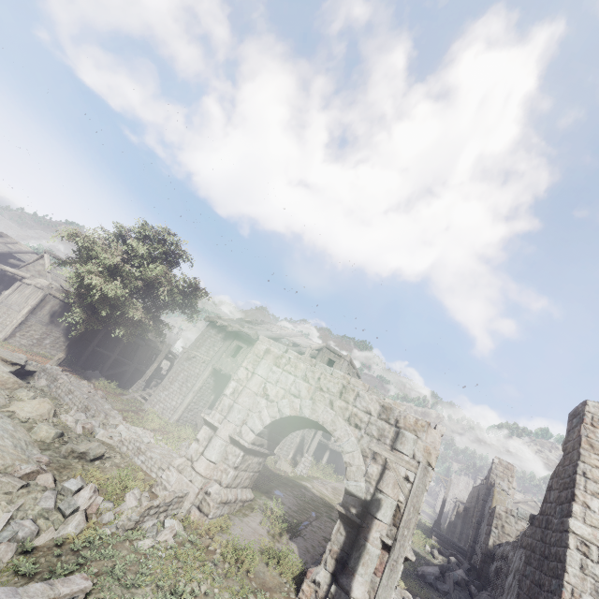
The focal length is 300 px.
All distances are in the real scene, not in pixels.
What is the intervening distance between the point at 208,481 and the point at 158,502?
1728 mm

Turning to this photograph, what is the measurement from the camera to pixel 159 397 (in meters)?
20.7

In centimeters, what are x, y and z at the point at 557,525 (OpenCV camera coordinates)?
(722, 633, 839)

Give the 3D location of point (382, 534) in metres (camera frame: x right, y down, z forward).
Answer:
(2.29, 6.50, 8.27)

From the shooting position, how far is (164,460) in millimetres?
12102

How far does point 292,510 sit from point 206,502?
191 inches

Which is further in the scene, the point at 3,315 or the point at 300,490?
the point at 3,315

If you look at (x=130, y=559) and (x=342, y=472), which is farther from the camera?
(x=342, y=472)

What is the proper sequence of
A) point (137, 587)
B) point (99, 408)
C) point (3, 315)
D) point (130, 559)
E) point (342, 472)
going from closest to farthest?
point (137, 587)
point (130, 559)
point (99, 408)
point (3, 315)
point (342, 472)

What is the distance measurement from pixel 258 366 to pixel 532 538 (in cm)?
1182

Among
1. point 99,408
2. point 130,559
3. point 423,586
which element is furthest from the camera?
point 99,408

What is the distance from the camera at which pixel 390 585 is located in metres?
6.38

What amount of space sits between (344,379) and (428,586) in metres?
9.66

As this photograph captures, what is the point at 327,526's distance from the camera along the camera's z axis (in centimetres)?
1280

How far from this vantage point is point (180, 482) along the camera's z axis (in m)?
9.98

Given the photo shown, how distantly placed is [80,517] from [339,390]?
8.06 metres

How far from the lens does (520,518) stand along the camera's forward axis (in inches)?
586

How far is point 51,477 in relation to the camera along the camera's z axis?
847 centimetres

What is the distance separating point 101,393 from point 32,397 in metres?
6.14

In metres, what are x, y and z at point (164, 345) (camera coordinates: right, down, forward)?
(-11.63, 3.99, 25.77)

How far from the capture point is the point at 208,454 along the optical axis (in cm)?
1038

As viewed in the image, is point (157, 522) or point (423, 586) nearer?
point (157, 522)

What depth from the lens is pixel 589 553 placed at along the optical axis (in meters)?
7.32
